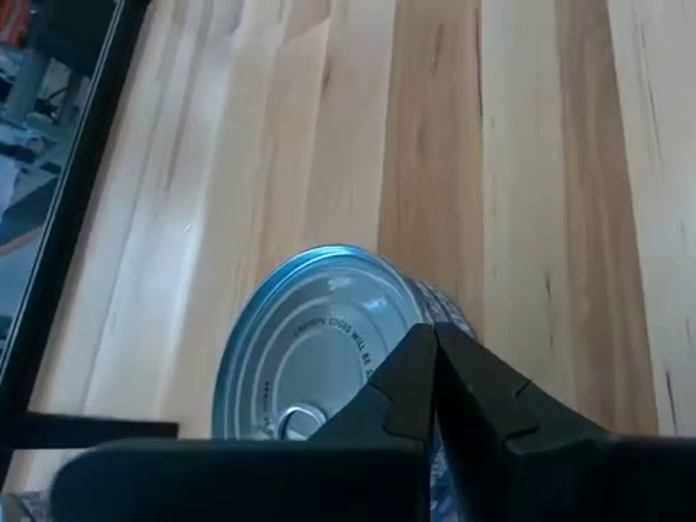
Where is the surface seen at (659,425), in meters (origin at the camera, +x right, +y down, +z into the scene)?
(0.071, 0.038, 0.100)

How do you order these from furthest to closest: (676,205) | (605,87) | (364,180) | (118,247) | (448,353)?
(118,247) → (364,180) → (605,87) → (676,205) → (448,353)

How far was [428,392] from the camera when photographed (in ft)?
0.232

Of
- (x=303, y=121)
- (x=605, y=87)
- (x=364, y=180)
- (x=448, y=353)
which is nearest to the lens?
(x=448, y=353)

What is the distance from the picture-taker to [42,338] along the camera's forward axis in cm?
38.1

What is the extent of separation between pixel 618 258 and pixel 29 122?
3.842m

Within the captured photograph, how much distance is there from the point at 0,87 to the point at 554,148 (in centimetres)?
381.2

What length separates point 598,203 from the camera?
0.410 feet

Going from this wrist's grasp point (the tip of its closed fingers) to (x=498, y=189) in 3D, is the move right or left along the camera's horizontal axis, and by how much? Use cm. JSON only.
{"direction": "right", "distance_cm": 2.8}

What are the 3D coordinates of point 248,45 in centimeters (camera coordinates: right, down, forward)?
(-6.2, -13.7, 30.7)

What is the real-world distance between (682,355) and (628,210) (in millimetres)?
40

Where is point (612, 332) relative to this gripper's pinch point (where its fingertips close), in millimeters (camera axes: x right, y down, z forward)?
(46, -2, 5)

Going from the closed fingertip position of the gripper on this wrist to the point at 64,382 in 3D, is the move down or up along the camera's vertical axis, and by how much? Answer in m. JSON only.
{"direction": "down", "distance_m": 0.062}

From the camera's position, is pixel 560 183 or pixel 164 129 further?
pixel 164 129

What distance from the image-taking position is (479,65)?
17.0 centimetres

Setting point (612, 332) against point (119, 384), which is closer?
point (612, 332)

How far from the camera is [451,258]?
0.502 feet

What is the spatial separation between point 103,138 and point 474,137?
38.6cm

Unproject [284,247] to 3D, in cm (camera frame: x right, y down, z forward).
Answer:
(-2.8, -0.6, 21.6)

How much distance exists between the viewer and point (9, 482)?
344 millimetres

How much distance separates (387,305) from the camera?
12.2 cm

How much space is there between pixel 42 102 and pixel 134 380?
377.5cm

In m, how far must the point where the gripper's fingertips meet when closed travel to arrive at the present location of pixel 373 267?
0.030

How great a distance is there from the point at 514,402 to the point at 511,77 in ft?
0.425

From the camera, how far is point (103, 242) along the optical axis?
1.205 ft

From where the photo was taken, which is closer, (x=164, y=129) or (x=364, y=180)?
(x=364, y=180)

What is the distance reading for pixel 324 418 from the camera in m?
0.127
